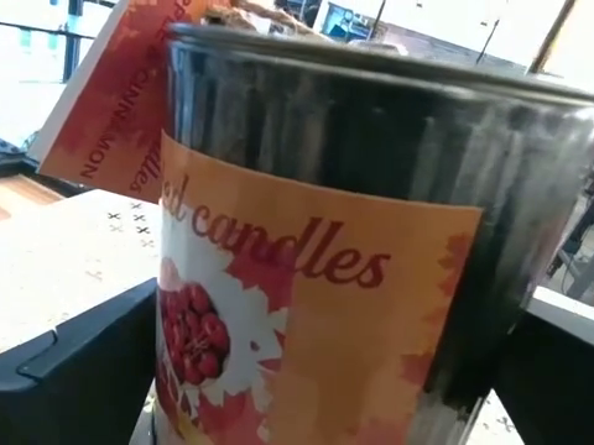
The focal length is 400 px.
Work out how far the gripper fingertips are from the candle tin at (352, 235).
About 6.1 centimetres.

